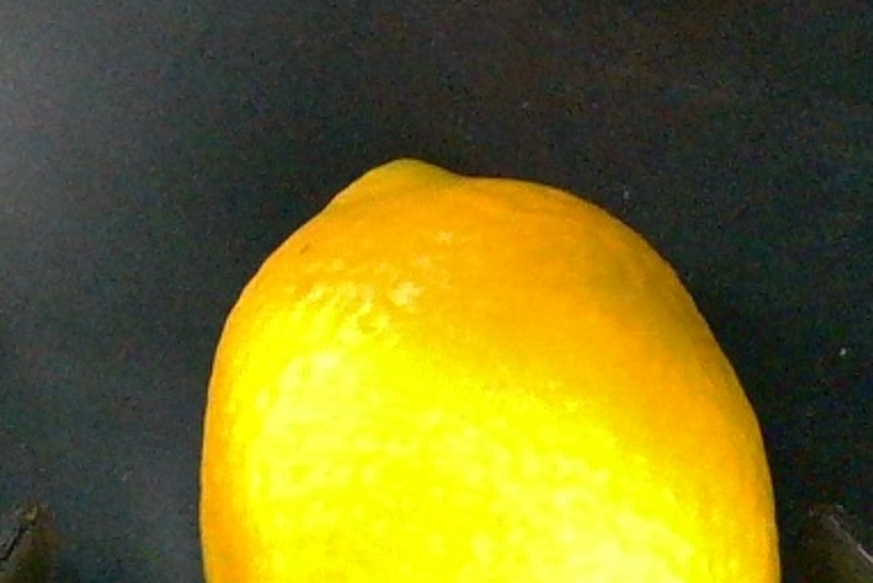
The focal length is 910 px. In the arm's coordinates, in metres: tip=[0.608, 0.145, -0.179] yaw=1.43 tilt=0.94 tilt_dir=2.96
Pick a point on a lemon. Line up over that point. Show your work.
Lemon: at (492, 520)
Spot straight below the gripper: (414, 537)
Error right in the image ≈ 0.003 m
Error up in the image ≈ -0.003 m
Image right, in the arm's axes = (cos(yaw), sin(yaw)) = (cos(1.43), sin(1.43)) = (0.140, 0.990)
Image up, in the arm's axes = (-sin(yaw), cos(yaw)) = (-0.990, 0.140)
Move = error right * image right + error up * image up = 0.003 * (0.140, 0.990) + (-0.003) * (-0.990, 0.140) = (0.003, 0.003) m
Goal = tip + move = (0.608, 0.145) + (0.003, 0.003) = (0.611, 0.148) m
Distance to move = sqrt(0.003^2 + 0.003^2) = 0.004 m
Lined up already (within 0.02 m)? 0.004 < 0.02, so yes
